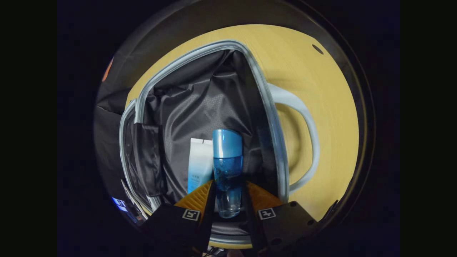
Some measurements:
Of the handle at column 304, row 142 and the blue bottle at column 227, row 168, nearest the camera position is the blue bottle.
